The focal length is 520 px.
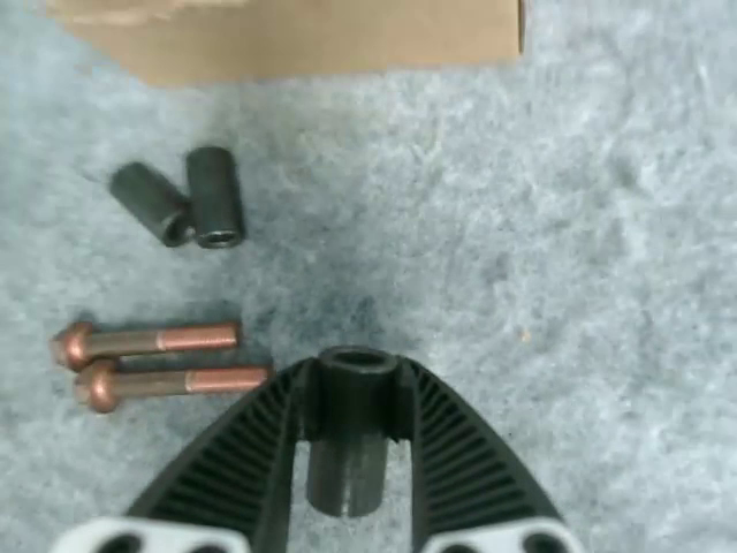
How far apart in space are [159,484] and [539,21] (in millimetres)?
174

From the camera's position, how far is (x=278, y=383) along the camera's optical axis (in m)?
0.107

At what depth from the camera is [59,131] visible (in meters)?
0.227

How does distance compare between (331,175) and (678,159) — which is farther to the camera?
(331,175)

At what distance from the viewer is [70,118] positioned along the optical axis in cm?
22.7

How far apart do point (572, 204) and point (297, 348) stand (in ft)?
0.340

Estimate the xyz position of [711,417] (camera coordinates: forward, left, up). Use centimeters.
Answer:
(14.5, -9.2, -3.9)

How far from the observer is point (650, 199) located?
0.517 feet

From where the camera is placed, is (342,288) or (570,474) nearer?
(570,474)

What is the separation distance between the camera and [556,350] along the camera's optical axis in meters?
0.159

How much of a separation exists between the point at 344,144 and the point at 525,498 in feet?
0.461

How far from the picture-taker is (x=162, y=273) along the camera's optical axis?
0.665 ft

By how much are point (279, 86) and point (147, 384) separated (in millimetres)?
121

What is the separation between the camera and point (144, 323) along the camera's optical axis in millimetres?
202

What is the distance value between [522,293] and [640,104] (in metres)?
0.069

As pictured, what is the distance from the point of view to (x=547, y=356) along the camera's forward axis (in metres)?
0.159

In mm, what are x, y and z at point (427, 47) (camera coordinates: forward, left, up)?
(171, -15, 75)

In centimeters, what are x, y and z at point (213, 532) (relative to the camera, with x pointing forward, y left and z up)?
(7.1, 2.3, -3.5)

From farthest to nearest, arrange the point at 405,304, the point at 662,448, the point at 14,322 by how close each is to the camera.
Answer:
the point at 14,322 > the point at 405,304 > the point at 662,448

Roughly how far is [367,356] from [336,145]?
9.9 cm

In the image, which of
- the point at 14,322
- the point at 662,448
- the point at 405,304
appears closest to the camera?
the point at 662,448

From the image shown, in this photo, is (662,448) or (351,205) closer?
(662,448)

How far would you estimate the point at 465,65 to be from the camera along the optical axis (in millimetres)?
180
